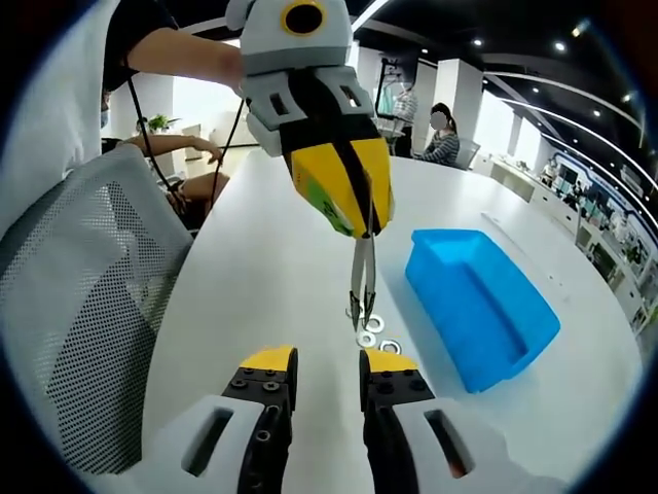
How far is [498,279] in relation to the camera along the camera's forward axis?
20.3cm

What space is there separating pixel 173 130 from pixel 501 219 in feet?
12.914

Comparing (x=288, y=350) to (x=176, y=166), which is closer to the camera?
(x=288, y=350)

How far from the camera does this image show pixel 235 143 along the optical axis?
12.256ft

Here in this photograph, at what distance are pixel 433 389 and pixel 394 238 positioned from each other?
0.673 feet

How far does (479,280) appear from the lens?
0.228m

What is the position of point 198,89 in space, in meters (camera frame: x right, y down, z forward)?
(-2.599, -3.206, 2.794)

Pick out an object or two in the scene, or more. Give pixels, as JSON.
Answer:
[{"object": "tweezers", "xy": [362, 266]}]

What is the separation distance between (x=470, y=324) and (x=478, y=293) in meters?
0.106

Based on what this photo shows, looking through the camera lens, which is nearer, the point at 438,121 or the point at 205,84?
the point at 438,121

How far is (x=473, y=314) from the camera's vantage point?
131mm

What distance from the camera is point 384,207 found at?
95mm

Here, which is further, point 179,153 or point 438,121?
point 179,153

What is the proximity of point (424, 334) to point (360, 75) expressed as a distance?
4.603 metres

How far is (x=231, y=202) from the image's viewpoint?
0.337 metres

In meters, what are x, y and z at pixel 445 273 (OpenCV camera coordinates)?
(0.097, 0.019, 0.164)

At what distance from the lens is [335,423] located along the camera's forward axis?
0.109 metres

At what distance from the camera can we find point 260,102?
0.099 m
